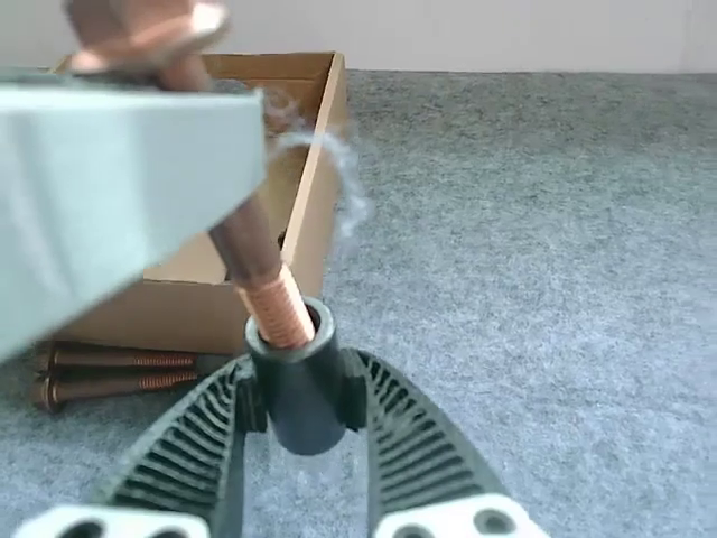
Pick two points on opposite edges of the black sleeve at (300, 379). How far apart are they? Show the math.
Real size ≈ 2.0 cm
Endpoints: (259, 396), (344, 363)
Size in the image = √((344 − 259)² + (396 − 363)²) = 91 px
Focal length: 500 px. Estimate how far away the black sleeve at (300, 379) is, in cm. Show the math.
Distance = focal length × real size / size in the image = 500 × 2.0 / 91 = 11.0 cm
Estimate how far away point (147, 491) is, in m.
0.08
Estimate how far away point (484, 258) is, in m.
0.29
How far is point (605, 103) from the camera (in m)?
0.39
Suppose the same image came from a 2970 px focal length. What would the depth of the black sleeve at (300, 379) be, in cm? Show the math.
Distance = focal length × real size / size in the image = 2970 × 2.0 / 91 = 65.3 cm
